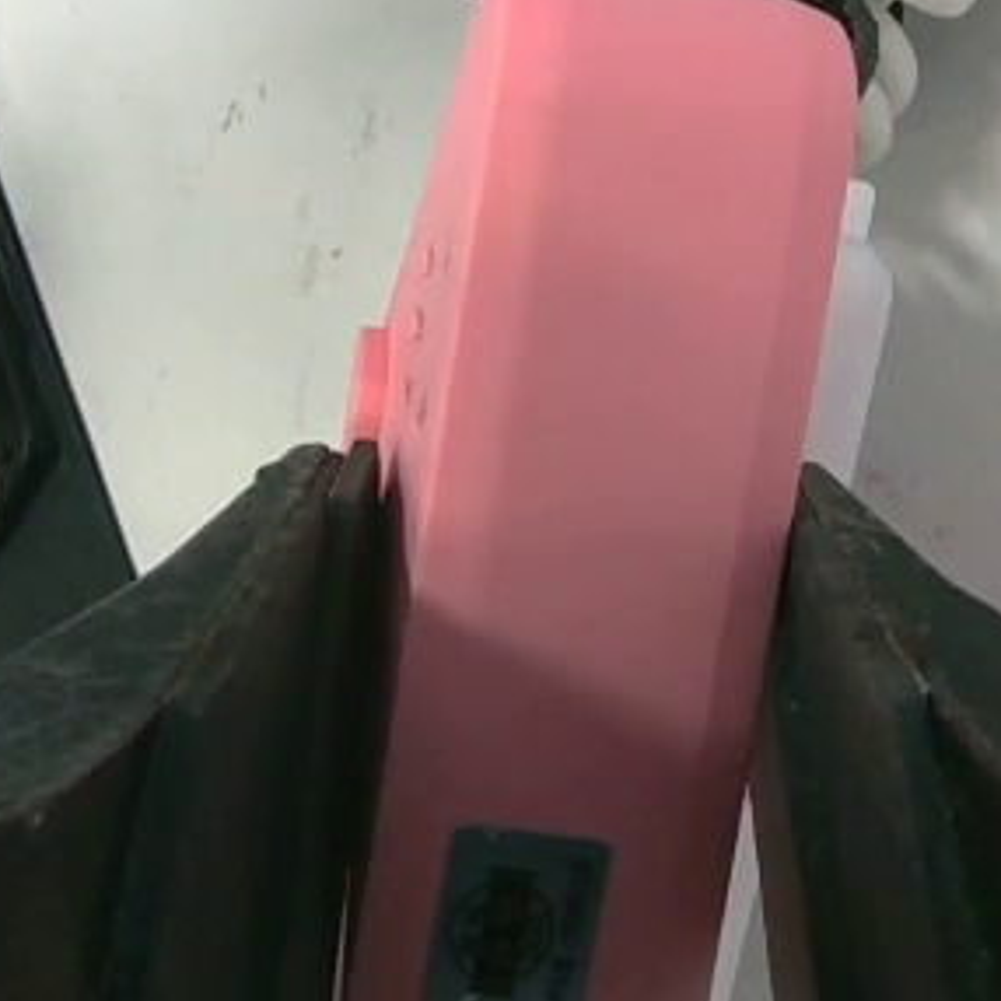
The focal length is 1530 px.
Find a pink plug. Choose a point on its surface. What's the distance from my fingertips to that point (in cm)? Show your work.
Where the fingertips would meet: pixel (552, 485), depth ≈ 14.9 cm
Pink plug: pixel (617, 267), depth ≈ 11.6 cm
Ahead = object depth - fingertip depth = 11.6 - 14.9 = -3.3 cm
Right of the fingertips ≈ 0.6 cm
Down from the fingertips ≈ -2.1 cm
Straight-line distance = √(ahead² + right² + down²) = √((-3.3)² + 0.6² + (-2.1)²) = 4.0 cm
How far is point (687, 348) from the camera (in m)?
0.116
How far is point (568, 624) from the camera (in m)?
0.116
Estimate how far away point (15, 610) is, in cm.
46.4
